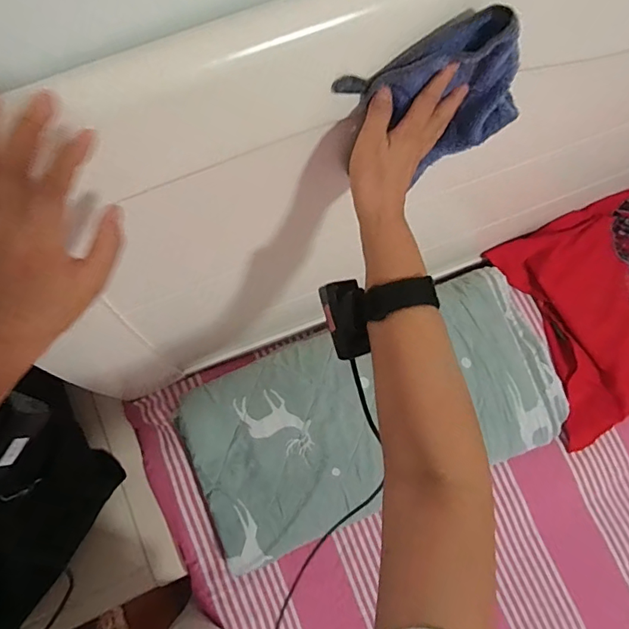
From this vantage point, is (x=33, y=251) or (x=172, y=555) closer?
(x=33, y=251)

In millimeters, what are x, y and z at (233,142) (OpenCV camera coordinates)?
(-69, -147, 403)

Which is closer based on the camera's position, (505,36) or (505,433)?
(505,36)

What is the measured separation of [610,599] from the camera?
859mm

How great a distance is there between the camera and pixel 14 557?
2.040 feet

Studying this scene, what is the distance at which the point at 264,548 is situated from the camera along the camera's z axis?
0.725 meters

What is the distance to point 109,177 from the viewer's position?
37.8 centimetres

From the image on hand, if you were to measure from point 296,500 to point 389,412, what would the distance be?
43.6 cm

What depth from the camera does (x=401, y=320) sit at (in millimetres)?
359

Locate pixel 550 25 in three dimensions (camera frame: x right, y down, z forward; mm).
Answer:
(230, -282, 462)

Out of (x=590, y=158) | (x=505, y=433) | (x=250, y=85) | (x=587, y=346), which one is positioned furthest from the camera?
(x=587, y=346)

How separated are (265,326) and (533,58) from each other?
49.4cm

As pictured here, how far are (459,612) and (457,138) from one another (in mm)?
402

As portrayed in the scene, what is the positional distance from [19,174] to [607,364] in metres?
0.956

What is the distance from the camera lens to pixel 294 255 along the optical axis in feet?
1.920

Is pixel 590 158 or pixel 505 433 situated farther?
pixel 505 433

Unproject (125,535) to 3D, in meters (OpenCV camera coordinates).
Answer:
(-0.314, 0.367, 0.789)

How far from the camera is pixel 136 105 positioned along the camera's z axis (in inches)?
13.79

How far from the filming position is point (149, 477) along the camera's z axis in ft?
2.624

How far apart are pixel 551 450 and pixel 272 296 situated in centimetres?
63.4

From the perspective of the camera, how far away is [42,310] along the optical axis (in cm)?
29.9

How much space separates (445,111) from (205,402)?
21.07 inches

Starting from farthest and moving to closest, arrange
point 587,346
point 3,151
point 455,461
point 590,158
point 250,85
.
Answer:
point 587,346, point 590,158, point 250,85, point 455,461, point 3,151
